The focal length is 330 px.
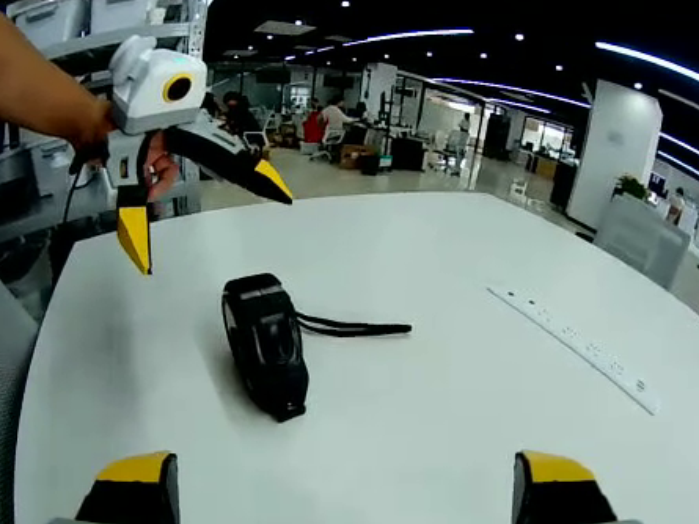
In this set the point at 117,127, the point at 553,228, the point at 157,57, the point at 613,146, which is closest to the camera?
the point at 157,57

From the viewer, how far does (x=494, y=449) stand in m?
0.21

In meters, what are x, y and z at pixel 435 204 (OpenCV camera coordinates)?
(0.215, -0.147, 0.807)

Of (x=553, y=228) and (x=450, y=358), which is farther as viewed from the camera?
(x=553, y=228)

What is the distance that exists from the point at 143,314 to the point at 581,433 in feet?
1.52

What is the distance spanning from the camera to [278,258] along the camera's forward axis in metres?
0.46

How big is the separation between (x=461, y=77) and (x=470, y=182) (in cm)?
257.8

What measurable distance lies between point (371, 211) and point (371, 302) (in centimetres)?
35.0

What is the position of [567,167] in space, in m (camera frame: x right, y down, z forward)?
(3.617, -1.710, 4.557)

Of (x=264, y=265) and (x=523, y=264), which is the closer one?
(x=264, y=265)

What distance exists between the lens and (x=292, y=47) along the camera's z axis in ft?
17.82

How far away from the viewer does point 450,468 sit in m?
0.19

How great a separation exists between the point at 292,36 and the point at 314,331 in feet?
21.95

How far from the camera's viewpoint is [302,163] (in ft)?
15.72

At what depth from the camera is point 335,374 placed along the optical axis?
273 mm

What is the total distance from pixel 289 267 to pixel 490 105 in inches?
250.88

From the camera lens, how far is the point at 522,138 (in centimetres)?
522.0

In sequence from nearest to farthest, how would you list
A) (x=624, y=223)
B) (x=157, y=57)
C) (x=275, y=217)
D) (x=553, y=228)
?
(x=157, y=57)
(x=275, y=217)
(x=553, y=228)
(x=624, y=223)

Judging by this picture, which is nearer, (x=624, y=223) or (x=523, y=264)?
(x=523, y=264)

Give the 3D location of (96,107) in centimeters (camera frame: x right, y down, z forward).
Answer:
(-22.7, -15.1, 21.4)

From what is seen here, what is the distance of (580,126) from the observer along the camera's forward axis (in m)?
4.41

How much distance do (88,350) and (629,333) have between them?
2.350ft

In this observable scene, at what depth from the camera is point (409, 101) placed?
5.63 metres
